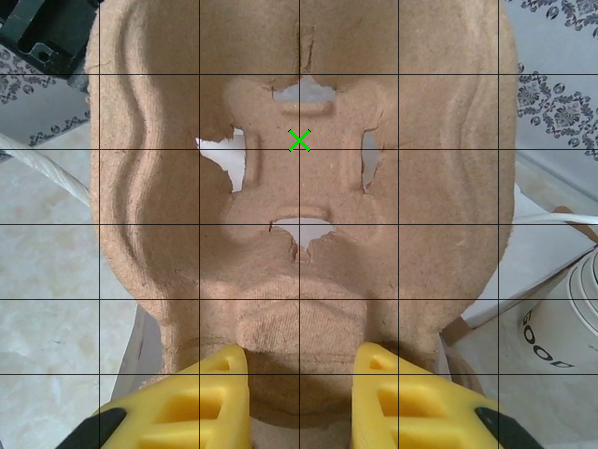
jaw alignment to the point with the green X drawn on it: Left: 0.0 inches, up: 1.7 inches.
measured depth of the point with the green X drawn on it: 5.1 inches.
